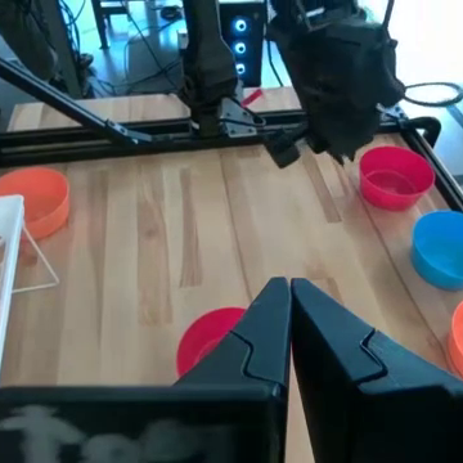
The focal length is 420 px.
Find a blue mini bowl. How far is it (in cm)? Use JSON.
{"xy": [457, 248], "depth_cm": 60.3}
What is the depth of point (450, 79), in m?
2.760
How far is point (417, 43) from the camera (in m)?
3.087
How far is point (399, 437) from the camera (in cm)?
5.1
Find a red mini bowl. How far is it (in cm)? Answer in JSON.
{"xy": [207, 329], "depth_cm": 48.8}
